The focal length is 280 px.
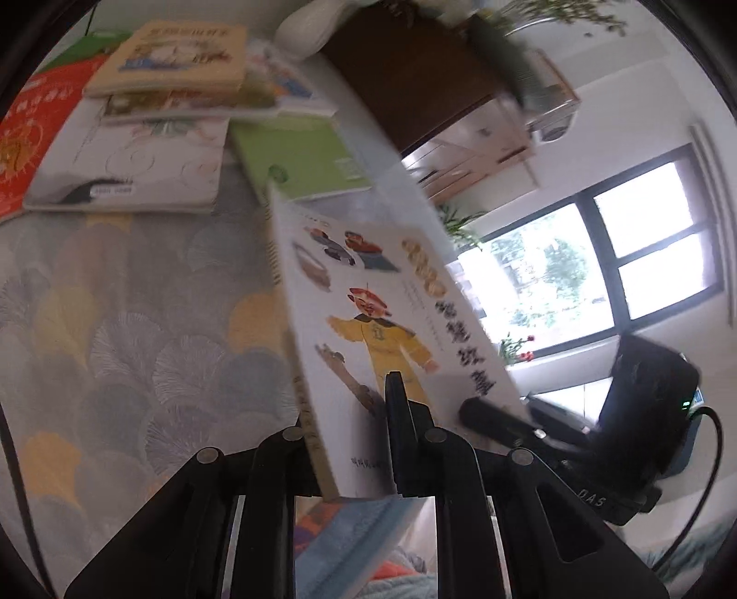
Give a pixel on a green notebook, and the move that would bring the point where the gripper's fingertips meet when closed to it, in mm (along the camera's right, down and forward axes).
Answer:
(300, 152), offset (-66, -190, 120)

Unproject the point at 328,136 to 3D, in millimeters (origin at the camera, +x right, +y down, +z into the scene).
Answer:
(-45, -202, 291)

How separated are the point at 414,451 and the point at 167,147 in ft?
0.83

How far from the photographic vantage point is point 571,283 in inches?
54.46

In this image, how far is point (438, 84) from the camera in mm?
348

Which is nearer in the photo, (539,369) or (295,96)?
(295,96)

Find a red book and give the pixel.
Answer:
(28, 138)

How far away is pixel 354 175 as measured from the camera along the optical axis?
0.995 ft

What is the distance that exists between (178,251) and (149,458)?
5.48 inches

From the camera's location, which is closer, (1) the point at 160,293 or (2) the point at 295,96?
(1) the point at 160,293

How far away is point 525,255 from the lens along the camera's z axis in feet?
4.91

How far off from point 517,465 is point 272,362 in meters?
0.17

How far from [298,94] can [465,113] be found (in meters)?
0.27

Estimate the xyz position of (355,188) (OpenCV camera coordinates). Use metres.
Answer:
(-0.012, -0.132, 0.298)

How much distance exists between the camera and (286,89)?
0.838ft

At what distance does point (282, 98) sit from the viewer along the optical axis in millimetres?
241

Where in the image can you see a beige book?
[171, 55]

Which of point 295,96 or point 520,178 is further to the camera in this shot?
point 520,178

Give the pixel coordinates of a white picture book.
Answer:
(369,300)

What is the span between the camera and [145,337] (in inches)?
5.43

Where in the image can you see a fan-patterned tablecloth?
(115, 323)

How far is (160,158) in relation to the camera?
0.499 feet
